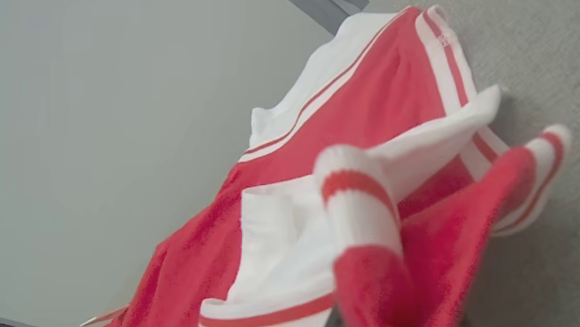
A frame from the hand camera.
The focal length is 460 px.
(1) Let me check the distance from the point at 90,9 to the point at 556,96.
(A) 25 cm
(B) 40 cm
(C) 64 cm
(D) 102 cm
Solution: (C)
(2) Compare the point at 556,96 with the point at 90,9: which one is closer to the camera?
(A) the point at 556,96
(B) the point at 90,9
Solution: (A)
(3) When you look at this picture and think about how far things are from the camera, which would you say is nearer, the point at 9,49 or the point at 543,69?
(A) the point at 9,49
(B) the point at 543,69
Solution: (B)
(4) Depth of the point at 328,119 from the viewer?
(A) 25 cm
(B) 54 cm
(C) 254 cm
(D) 117 cm
Solution: (A)
(5) Is the point at 60,98 more distant from the camera than 30 cm?
(A) No
(B) Yes
Solution: (B)
